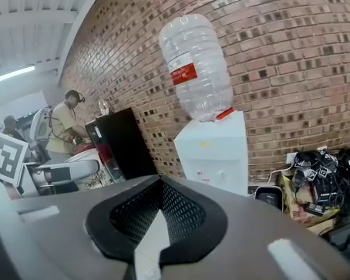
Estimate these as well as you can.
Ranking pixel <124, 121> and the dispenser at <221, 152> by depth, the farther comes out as pixel <124, 121>.
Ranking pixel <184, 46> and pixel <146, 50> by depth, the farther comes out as pixel <146, 50>.
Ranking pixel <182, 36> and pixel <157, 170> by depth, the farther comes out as pixel <157, 170>.
